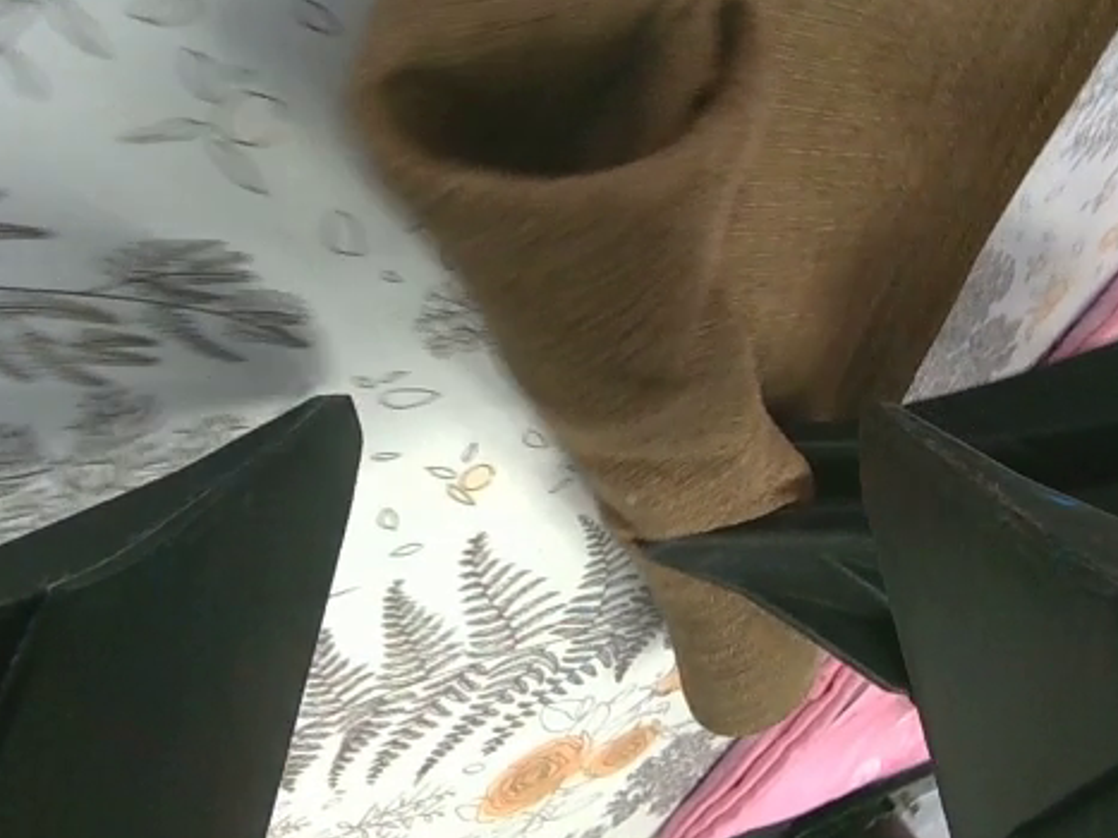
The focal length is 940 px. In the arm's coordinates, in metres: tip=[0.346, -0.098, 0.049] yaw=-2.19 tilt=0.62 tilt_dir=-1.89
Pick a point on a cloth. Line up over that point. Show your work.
Cloth: at (752, 1)
Going straight down, the gripper lands at: (574, 388)
Offset right in the image ~ 0.044 m
Offset up in the image ~ 0.051 m
Image right, in the arm's axes = (cos(yaw), sin(yaw)) = (cos(-2.19), sin(-2.19)) = (-0.580, -0.814)
Image up, in the arm's axes = (-sin(yaw), cos(yaw)) = (0.814, -0.580)
Move = offset right * image right + offset up * image up = 0.044 * (-0.580, -0.814) + 0.051 * (0.814, -0.580) = (0.016, -0.065) m
Target = tip + move = (0.346, -0.098) + (0.016, -0.065) = (0.362, -0.163) m
Length of the move = sqrt(0.016**2 + (-0.065)**2) = 0.067 m
Lined up already (within 0.02 m)? 0.067 >= 0.02, so no
